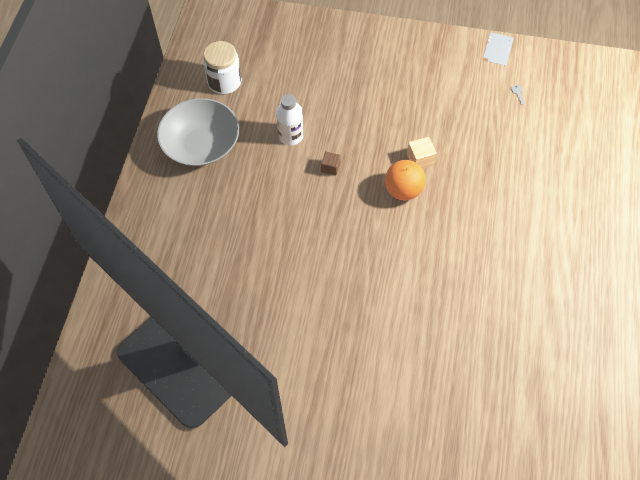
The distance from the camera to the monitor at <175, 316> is 1.20m.
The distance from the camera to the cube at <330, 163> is 1.64m.
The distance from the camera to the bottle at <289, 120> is 1.63m.
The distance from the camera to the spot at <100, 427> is 1.42m.
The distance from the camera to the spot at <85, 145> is 1.77m.
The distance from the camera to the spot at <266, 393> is 1.08m.
